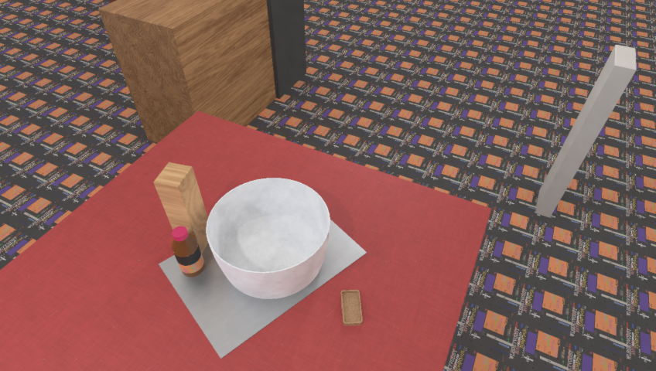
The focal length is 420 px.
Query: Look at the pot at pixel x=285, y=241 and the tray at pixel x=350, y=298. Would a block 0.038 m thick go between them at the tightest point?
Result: yes
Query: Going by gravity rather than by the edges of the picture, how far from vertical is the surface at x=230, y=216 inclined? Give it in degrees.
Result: 7 deg
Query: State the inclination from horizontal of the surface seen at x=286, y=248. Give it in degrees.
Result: 0 deg
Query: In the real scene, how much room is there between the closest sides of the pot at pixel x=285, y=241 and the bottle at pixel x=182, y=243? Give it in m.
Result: 0.027 m
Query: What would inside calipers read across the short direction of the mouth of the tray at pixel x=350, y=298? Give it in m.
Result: 0.035 m
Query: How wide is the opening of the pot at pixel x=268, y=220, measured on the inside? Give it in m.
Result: 0.255 m
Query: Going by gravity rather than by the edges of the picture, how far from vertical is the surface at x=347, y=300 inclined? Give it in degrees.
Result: 90 deg
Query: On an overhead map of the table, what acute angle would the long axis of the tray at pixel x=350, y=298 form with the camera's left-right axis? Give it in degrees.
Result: 87 deg
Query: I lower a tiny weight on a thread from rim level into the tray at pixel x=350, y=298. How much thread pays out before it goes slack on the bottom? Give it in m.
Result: 0.008 m
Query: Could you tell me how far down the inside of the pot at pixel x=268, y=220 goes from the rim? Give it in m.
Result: 0.113 m
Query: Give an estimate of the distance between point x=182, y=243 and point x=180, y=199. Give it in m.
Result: 0.091 m
